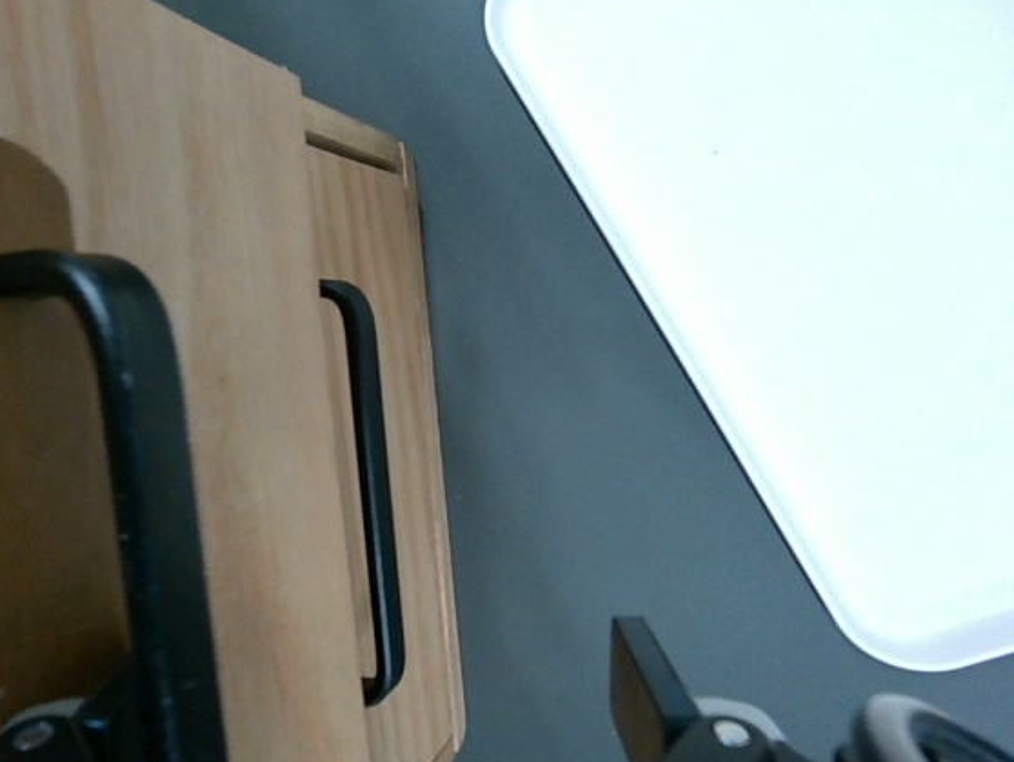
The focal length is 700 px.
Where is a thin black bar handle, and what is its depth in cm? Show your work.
Pixel: (353, 306)
Opposite edges: (345, 282), (389, 692)
Span in the image = sqrt((389 - 345)^2 + (692 - 282)^2) = 412 px
Real span ≈ 16.0 cm
Depth = focal length * real span / span in the image = 700 * 16.0 / 412 = 27.2 cm
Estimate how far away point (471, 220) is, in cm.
37.6
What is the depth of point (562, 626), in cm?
38.2
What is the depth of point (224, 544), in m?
0.185
